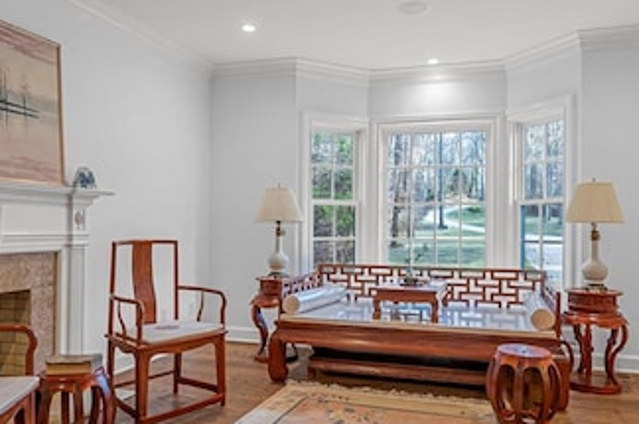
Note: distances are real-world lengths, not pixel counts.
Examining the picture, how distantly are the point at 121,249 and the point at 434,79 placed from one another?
3228mm

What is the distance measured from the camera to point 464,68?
503 centimetres

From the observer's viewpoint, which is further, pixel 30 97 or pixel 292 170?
pixel 292 170

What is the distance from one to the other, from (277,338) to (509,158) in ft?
9.03

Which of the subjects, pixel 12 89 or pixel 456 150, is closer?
pixel 12 89

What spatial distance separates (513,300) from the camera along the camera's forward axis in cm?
434

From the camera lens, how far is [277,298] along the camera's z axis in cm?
437

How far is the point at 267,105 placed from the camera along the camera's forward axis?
5132 millimetres

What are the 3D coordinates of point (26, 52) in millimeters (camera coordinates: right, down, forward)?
(-1780, -976, 3362)

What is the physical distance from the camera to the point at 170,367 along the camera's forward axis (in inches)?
164

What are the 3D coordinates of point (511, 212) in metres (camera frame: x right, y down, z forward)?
(1.79, 0.00, 4.87)

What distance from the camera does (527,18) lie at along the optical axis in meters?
3.90

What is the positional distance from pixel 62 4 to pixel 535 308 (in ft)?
12.5

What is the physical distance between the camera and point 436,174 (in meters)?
5.23

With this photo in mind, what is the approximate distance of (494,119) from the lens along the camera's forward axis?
4.98 metres

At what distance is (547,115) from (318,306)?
2567 millimetres

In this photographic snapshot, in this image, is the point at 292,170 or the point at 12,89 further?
the point at 292,170

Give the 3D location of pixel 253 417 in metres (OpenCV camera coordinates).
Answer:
(-0.37, 1.18, 3.09)

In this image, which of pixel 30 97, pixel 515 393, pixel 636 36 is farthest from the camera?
pixel 636 36

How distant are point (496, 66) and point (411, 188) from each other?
1.40 meters

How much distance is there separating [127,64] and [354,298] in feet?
8.71

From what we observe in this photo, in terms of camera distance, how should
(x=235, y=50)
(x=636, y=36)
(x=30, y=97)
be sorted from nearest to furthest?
1. (x=30, y=97)
2. (x=636, y=36)
3. (x=235, y=50)

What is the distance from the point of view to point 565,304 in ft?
13.7
